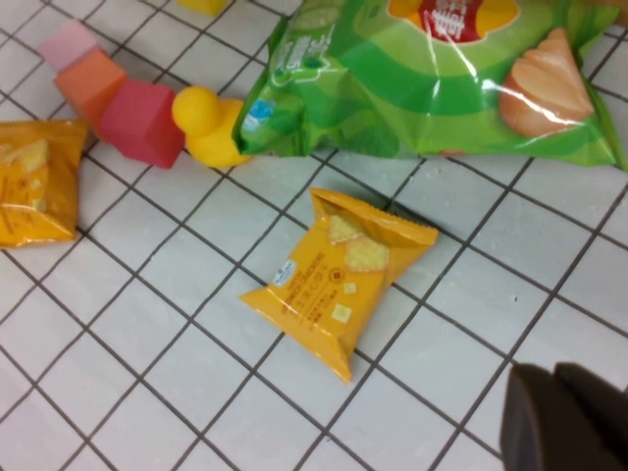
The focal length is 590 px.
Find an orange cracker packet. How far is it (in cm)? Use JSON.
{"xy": [358, 247], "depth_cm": 28.6}
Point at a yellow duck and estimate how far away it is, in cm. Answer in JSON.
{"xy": [206, 117], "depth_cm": 33.9}
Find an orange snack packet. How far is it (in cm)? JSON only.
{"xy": [40, 151], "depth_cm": 35.3}
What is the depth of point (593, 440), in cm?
8.8
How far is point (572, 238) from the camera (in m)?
0.295
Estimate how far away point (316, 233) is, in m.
0.291
